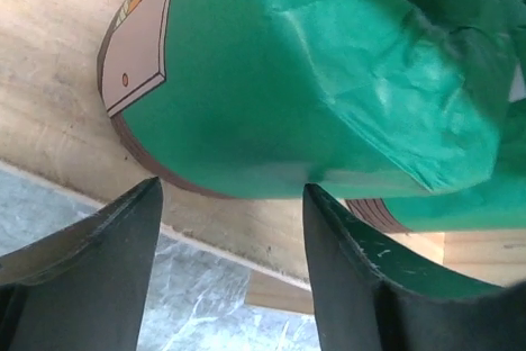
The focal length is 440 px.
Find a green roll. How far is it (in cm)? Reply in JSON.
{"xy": [310, 35], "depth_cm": 9.7}
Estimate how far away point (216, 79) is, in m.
0.118
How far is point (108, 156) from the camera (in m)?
0.176
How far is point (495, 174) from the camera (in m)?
0.179
